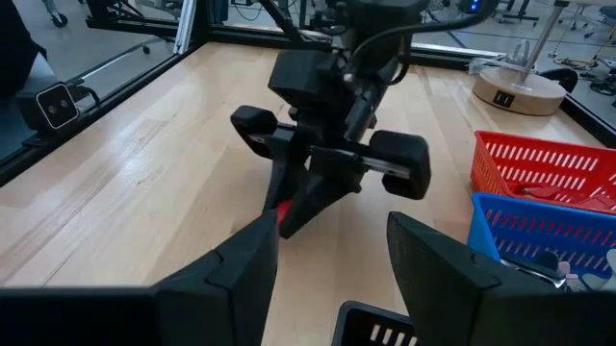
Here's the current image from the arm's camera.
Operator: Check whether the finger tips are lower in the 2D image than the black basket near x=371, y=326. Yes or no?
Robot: no
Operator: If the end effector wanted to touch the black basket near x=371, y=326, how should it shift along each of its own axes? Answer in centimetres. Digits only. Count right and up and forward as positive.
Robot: [2.5, -8.4, 3.4]
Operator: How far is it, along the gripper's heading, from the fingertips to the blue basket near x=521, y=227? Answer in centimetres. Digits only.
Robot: 12.9
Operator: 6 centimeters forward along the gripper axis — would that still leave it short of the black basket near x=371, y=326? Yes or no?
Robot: no
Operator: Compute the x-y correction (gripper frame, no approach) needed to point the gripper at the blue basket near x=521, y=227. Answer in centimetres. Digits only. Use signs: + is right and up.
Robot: [16.9, -7.8]
